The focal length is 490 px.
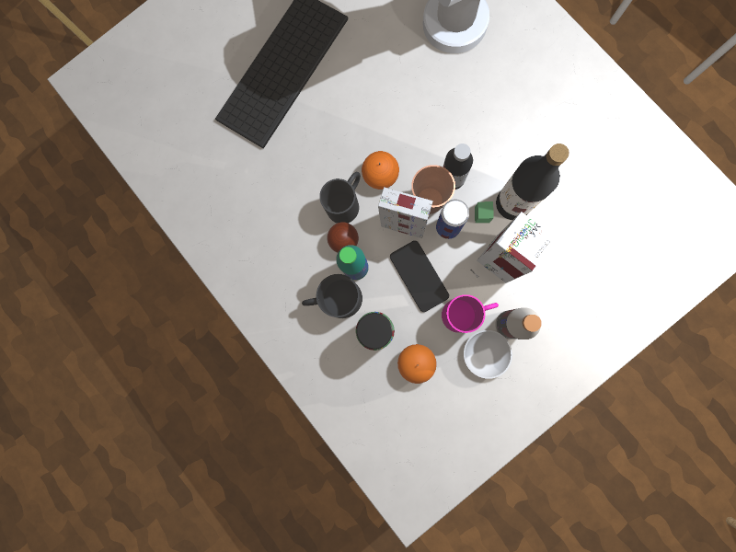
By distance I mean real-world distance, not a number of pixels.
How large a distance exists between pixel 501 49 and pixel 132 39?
855 millimetres

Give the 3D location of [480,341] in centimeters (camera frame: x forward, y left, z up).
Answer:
(102.8, -23.5, -13.7)

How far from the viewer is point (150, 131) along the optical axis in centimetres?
113.0

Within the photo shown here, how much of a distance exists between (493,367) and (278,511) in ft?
4.144

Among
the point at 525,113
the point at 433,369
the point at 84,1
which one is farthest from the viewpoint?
the point at 84,1

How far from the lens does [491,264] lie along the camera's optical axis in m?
0.989

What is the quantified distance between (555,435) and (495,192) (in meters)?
1.181

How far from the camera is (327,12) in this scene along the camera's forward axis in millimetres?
1118

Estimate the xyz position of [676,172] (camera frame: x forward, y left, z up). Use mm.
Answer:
(1048, -656, 220)

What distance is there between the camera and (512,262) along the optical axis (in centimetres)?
87.3

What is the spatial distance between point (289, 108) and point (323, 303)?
44.9cm

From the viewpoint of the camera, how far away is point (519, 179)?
0.873 m

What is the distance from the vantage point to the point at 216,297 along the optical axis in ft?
3.533

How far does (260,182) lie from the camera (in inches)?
43.31

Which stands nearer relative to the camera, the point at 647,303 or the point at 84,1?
the point at 647,303

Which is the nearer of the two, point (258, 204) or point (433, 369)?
point (433, 369)

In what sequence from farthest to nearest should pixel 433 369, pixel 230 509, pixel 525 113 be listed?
pixel 230 509, pixel 525 113, pixel 433 369

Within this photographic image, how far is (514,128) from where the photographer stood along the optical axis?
1.080 metres

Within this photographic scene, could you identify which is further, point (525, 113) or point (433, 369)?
point (525, 113)

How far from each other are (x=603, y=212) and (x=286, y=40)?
31.39 inches

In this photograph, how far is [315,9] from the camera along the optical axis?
112.1 centimetres

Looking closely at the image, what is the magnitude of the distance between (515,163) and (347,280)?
0.445 m

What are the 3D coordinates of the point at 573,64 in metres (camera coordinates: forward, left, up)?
(1.088, -0.454, 0.466)
